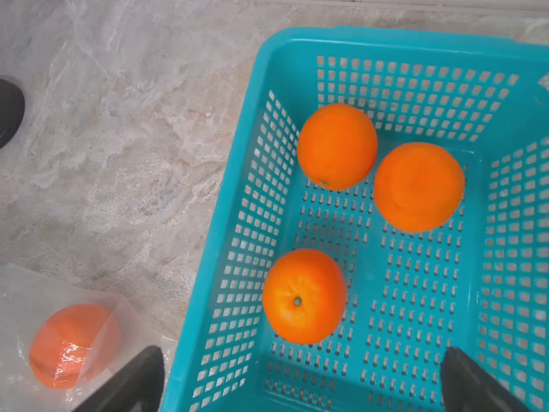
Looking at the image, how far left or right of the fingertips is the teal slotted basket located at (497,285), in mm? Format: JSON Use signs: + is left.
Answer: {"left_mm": -170}
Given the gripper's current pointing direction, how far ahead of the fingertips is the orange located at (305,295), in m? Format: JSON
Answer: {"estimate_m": 0.115}
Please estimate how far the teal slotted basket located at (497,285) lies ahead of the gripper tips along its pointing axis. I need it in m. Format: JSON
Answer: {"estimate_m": 0.126}
